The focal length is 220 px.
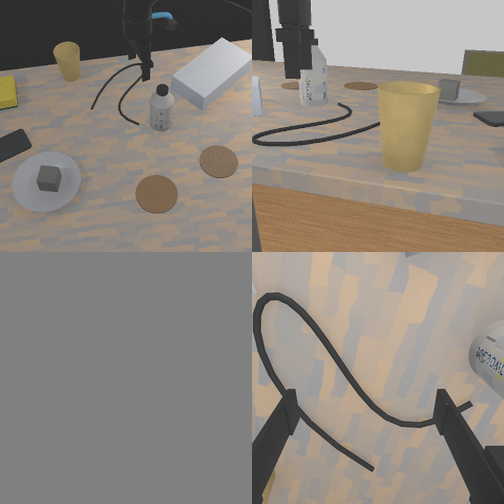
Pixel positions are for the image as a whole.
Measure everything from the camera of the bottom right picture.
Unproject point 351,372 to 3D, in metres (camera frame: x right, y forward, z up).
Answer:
(-0.028, 0.229, 0.006)

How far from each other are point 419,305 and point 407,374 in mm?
69

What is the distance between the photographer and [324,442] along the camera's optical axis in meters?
0.267

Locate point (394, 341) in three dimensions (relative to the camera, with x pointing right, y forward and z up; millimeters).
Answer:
(16, 218, 35)

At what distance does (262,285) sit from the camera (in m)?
0.189

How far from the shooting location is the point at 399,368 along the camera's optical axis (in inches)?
9.06

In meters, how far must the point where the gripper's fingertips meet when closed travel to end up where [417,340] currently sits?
0.103

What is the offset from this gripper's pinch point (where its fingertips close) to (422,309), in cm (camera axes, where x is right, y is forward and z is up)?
(4.8, 6.4, 7.8)

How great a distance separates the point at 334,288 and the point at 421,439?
0.194 meters

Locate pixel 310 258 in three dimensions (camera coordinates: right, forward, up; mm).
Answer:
(-56, 183, 99)

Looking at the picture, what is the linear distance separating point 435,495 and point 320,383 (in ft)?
0.752

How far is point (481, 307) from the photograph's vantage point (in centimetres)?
20.8

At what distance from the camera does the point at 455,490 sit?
1.030 ft

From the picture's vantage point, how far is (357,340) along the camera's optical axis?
0.215 metres

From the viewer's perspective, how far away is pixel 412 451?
28.0 centimetres

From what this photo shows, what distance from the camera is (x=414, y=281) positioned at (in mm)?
195

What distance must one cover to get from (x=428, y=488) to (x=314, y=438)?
17.1 cm

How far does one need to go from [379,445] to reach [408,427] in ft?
0.150

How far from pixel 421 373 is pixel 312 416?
12.9 cm

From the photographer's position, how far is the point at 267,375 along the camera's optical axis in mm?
226
